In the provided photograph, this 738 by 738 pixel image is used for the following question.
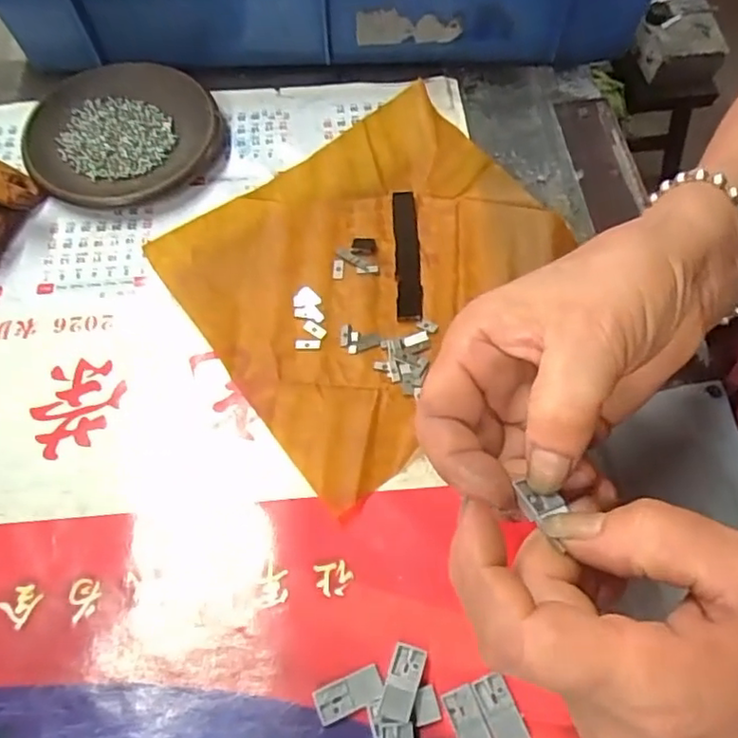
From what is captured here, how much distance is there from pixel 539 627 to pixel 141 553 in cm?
19.8

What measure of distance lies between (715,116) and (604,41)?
81.7 centimetres

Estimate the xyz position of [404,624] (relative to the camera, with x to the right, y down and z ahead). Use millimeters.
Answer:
(15, 109, 270)

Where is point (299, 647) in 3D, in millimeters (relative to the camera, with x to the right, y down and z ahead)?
(-30, 118, 267)

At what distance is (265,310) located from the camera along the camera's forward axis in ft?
1.11

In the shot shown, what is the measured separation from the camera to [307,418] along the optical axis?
0.31 meters

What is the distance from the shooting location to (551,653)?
5.96 inches

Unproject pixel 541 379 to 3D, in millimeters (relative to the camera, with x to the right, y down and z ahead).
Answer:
(55, 3, 200)

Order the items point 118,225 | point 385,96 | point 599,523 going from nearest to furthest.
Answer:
point 599,523 → point 118,225 → point 385,96

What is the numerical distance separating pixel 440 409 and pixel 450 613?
0.338 ft

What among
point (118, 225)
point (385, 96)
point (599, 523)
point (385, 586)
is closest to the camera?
point (599, 523)

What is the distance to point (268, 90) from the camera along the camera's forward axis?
0.42m

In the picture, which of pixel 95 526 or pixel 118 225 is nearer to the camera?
pixel 95 526

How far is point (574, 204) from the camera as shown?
0.37m

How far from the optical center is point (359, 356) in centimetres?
32.7

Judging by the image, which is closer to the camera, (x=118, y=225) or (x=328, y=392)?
(x=328, y=392)

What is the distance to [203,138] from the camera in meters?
0.39

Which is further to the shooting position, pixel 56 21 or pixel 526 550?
pixel 56 21

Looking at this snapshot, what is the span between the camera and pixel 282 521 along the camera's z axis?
0.29 m

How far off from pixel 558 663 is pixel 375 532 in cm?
14.4

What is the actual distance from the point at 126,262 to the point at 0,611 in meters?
0.19

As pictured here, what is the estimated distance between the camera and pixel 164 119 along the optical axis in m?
0.40

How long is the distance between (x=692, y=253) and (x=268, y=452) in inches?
7.90
